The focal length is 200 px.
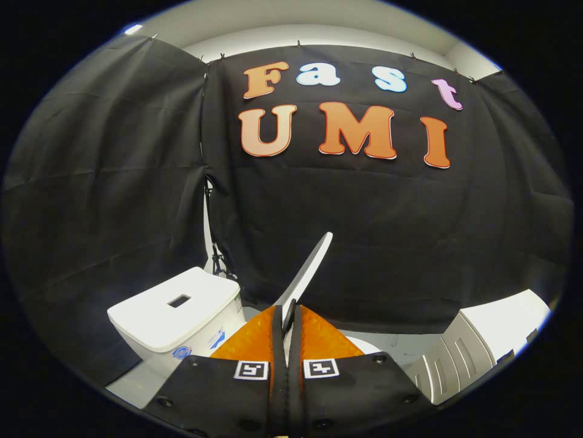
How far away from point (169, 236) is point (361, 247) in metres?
1.156

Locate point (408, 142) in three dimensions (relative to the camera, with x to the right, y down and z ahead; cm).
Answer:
(65.3, -48.9, 86.6)

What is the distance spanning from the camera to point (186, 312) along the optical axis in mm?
388

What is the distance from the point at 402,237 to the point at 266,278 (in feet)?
3.446

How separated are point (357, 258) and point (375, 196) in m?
0.444

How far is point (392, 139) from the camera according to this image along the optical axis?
2.924 feet

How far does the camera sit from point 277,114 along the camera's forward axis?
1.006 meters

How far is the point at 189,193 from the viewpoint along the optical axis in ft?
3.658

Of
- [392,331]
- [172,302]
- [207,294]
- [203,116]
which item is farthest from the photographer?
[392,331]

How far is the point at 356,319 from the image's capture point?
4.213ft

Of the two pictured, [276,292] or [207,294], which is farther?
[276,292]

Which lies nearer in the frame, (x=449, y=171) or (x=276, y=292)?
(x=449, y=171)

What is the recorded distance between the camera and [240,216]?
1398 mm

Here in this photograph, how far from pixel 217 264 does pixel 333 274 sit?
0.948 meters

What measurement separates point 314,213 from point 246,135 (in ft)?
2.281

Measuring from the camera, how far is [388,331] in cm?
120.5

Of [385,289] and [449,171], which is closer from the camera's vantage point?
[449,171]

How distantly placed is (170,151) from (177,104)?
33.8 centimetres

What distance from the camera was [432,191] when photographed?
0.897m

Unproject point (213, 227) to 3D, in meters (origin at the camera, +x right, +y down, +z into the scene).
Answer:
(-0.597, 0.076, 1.418)

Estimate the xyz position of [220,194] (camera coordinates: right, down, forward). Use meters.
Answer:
(-0.513, -0.202, 1.351)

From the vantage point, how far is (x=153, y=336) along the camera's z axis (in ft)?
0.851

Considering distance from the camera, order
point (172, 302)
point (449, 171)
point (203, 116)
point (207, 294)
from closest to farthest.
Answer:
1. point (172, 302)
2. point (207, 294)
3. point (449, 171)
4. point (203, 116)
